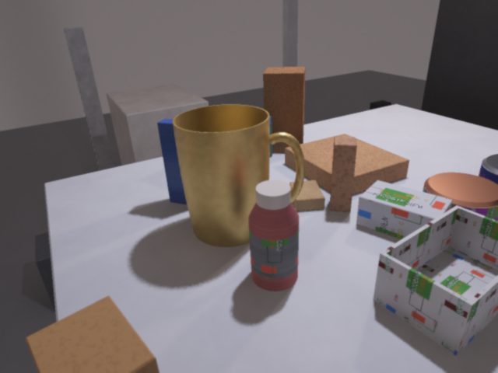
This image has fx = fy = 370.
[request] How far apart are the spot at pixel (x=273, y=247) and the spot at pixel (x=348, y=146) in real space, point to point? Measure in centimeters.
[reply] Approx. 16.8 cm.
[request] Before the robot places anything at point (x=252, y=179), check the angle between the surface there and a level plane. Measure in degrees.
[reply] Approx. 88°.
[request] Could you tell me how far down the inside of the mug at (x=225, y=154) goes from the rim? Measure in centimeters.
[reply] Approx. 12.6 cm.
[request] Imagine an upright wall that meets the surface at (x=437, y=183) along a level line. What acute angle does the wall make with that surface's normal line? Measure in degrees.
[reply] Approx. 0°.
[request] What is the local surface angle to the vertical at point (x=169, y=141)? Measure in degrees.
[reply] Approx. 0°.
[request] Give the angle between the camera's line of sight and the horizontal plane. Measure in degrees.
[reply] Approx. 27°.
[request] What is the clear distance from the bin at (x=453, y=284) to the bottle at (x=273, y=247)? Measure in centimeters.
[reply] Approx. 7.0 cm.
